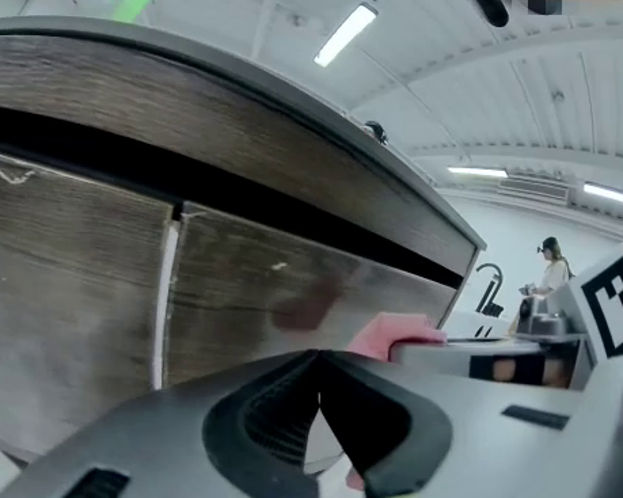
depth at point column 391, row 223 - 17.7 cm
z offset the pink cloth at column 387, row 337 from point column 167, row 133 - 5.7 cm
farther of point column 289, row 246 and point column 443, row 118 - point column 443, row 118
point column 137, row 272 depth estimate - 10.9 cm
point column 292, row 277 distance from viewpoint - 15.8 cm
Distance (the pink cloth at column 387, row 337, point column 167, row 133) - 20.1 cm
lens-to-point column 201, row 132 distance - 9.9 cm
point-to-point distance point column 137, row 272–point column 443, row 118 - 386.0 cm
